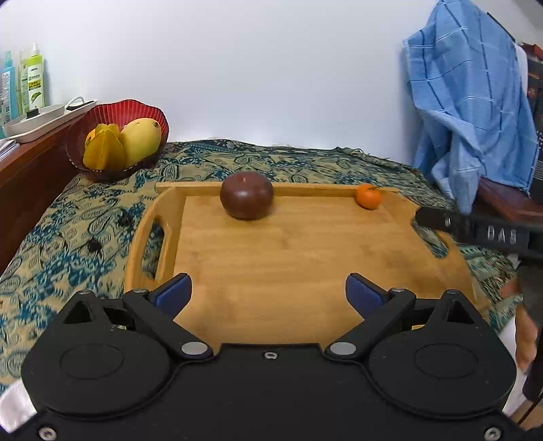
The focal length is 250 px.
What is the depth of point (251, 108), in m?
0.626
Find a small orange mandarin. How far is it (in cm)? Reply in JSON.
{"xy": [368, 196], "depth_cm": 34.4}
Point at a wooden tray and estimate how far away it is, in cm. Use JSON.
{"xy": [288, 258], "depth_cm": 26.1}
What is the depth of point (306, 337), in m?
0.189
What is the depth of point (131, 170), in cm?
38.6
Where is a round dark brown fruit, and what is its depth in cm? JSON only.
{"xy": [246, 194], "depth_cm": 28.7}
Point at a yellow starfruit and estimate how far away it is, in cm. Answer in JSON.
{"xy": [102, 148], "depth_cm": 33.0}
